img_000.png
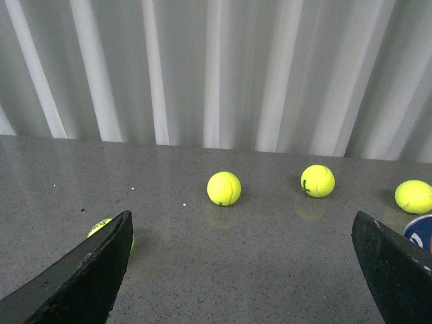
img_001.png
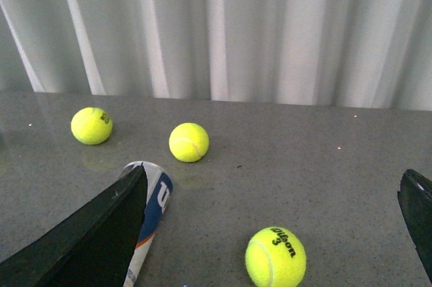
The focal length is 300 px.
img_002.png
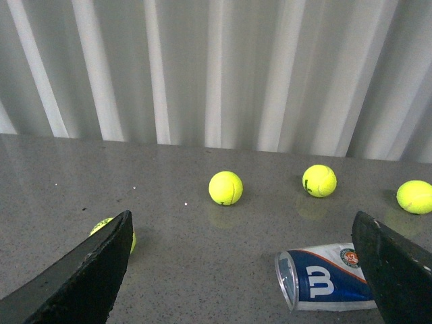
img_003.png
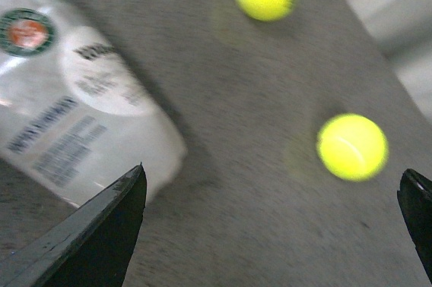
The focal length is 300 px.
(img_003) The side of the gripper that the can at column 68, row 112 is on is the left.
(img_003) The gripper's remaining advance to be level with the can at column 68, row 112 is 7 cm.
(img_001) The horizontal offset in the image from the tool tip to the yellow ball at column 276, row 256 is 3 cm to the right.
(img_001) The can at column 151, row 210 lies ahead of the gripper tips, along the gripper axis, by 19 cm.
